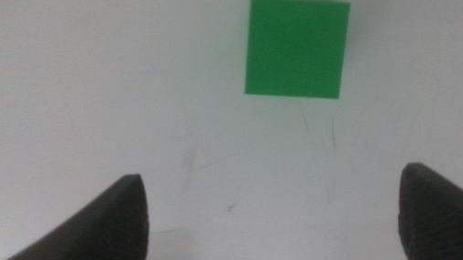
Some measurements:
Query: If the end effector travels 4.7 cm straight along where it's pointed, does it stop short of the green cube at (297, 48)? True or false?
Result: True
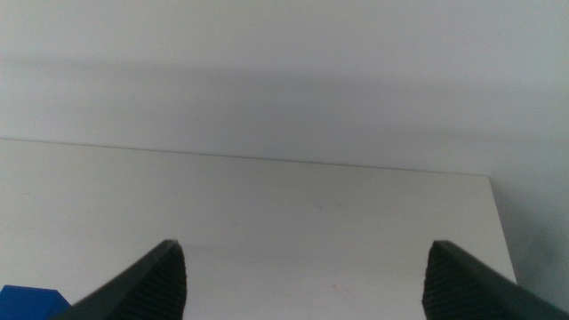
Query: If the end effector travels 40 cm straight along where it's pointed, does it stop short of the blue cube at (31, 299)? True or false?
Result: False
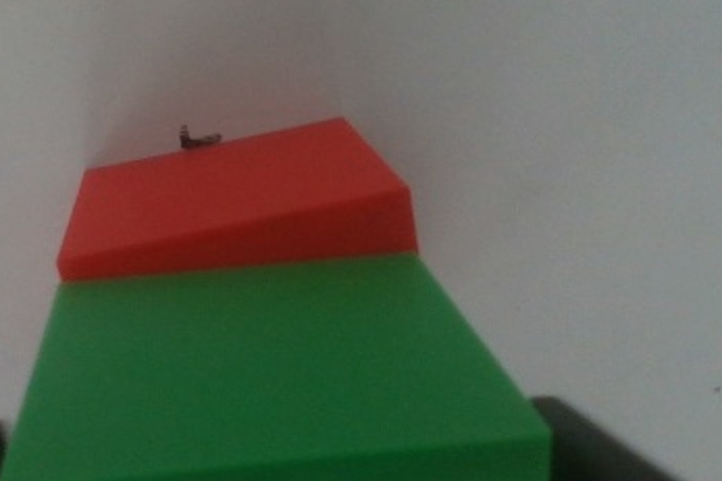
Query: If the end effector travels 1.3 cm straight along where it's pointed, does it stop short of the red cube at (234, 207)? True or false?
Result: True
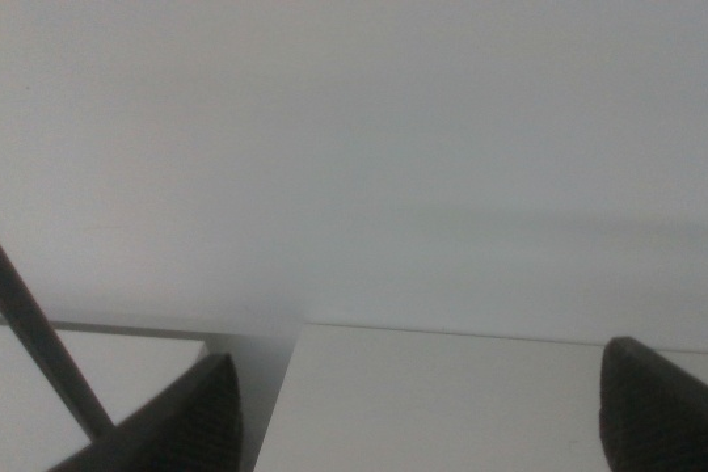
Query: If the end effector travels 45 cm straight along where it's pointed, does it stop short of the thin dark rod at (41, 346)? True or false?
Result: False
